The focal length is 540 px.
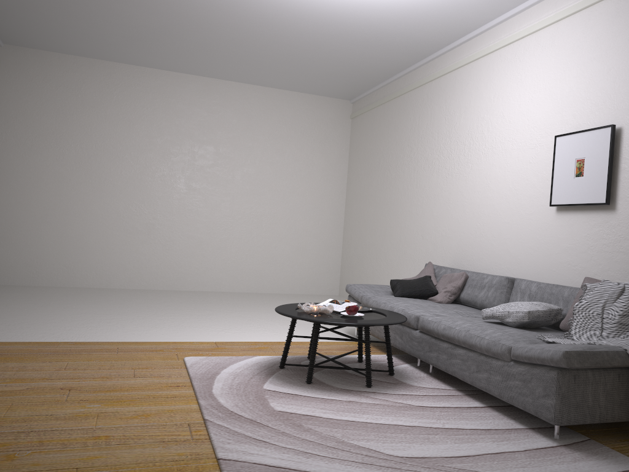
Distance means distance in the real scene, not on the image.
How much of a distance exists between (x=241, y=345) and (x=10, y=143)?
4.98 metres

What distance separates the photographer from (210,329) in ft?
17.3

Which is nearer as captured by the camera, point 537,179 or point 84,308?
point 537,179

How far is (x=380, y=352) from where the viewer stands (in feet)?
15.5

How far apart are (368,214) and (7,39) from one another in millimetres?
5321

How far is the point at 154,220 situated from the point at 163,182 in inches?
22.2

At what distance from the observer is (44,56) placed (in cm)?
742

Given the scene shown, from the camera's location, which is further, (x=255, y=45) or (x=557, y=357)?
(x=255, y=45)

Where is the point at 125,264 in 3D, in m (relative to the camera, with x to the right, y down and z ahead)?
(-3.05, 0.40, 7.85)

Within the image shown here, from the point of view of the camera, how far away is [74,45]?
709 cm

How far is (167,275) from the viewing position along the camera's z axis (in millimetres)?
8058

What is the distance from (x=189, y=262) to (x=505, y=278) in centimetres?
516

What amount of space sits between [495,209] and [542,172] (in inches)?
26.9

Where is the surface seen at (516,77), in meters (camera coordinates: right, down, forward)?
(1.67, -1.47, 5.04)

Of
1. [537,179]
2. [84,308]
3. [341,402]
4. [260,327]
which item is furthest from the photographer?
[84,308]

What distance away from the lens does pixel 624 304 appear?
318 cm

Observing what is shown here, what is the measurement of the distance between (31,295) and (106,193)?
5.98 ft

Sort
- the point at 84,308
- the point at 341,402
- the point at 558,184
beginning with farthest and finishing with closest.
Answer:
the point at 84,308 > the point at 558,184 > the point at 341,402

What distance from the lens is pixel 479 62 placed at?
18.4 feet

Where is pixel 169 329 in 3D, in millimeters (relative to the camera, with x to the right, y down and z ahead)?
(-1575, 872, 5131)

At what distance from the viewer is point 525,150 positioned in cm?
485

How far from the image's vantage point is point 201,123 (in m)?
8.15
